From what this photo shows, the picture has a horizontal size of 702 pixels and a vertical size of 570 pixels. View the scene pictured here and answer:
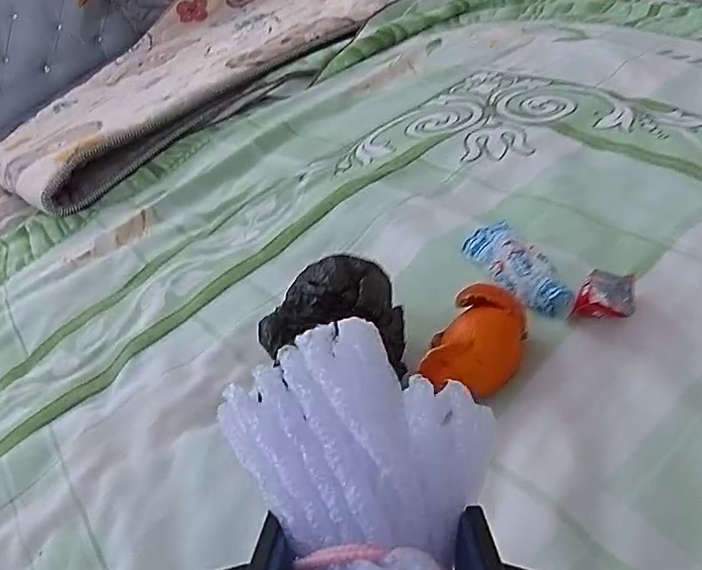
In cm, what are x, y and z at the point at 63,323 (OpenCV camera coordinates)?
(-23.9, 2.5, 44.4)

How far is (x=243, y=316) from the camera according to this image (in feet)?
1.23

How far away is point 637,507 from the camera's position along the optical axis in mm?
190

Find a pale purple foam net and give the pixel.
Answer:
(365,444)

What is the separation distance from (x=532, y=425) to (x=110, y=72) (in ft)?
4.63

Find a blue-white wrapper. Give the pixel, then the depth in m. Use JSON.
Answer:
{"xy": [516, 264], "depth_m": 0.302}

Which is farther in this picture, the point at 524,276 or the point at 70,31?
the point at 70,31

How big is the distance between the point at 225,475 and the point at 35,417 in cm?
18.5

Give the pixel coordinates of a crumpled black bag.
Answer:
(336,307)

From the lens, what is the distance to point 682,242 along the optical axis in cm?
29.6

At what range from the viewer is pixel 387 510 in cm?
9.6

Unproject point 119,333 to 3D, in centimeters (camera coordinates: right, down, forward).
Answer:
(-17.1, 3.2, 40.7)

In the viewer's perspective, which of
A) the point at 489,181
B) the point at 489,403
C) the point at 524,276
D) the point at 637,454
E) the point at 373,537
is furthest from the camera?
the point at 489,181

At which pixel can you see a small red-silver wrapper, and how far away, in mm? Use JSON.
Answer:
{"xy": [606, 294], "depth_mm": 258}

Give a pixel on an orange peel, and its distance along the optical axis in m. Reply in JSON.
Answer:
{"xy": [483, 340], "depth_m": 0.250}

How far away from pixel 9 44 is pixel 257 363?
1782 millimetres

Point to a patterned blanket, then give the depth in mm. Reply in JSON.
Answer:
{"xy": [223, 65], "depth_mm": 802}

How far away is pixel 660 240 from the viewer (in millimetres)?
304

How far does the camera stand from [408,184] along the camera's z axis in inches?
17.10

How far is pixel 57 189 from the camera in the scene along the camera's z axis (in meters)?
0.65

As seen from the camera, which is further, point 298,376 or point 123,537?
point 123,537

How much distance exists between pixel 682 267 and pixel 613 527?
0.16 meters

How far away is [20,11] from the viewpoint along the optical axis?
150.2 centimetres
